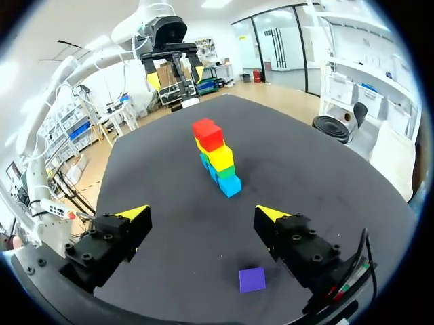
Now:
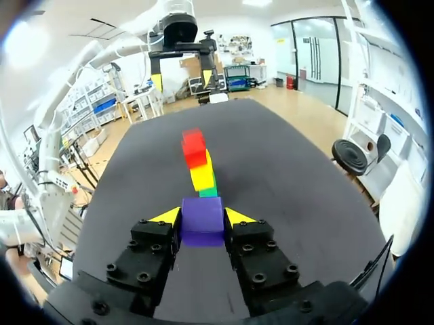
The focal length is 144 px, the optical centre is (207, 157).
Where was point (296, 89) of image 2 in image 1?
[264, 81]
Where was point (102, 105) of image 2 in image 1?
[76, 130]
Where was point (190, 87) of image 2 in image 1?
[161, 97]
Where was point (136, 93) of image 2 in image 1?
[110, 111]
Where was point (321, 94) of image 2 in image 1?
[289, 81]
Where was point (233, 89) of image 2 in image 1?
[202, 92]
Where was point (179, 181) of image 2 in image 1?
[188, 177]
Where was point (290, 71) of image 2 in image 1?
[255, 65]
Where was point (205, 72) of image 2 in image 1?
[197, 68]
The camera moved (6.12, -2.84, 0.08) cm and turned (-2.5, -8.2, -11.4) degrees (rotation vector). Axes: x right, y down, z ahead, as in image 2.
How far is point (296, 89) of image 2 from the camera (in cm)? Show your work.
Match in image 1: (264, 81)
Lens distortion: too large to triangulate
Estimated depth ≈ 341.3 cm
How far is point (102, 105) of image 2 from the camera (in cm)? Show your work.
Match in image 1: (76, 130)
Lens distortion: too large to triangulate
Estimated depth ≈ 344.4 cm
